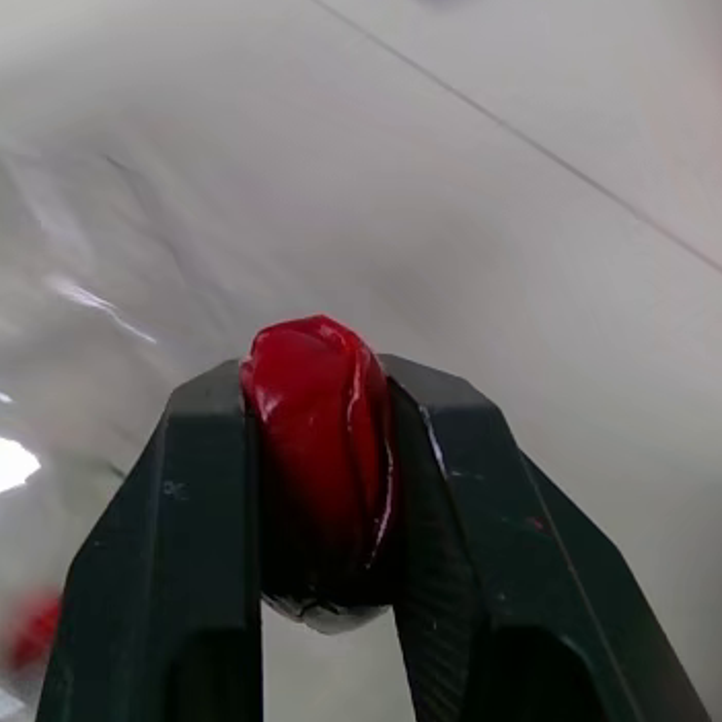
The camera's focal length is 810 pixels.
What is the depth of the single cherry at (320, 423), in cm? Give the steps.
Physical size ≈ 3.0 cm
Edge pixels: (308, 318), (343, 612)
Apparent size = √((343 − 308)² + (612 − 318)²) = 296 px
Depth = focal length × physical size / apparent size = 810 × 3.0 / 296 = 8.2 cm
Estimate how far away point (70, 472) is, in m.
0.256
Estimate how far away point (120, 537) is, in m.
0.064
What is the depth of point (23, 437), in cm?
26.4
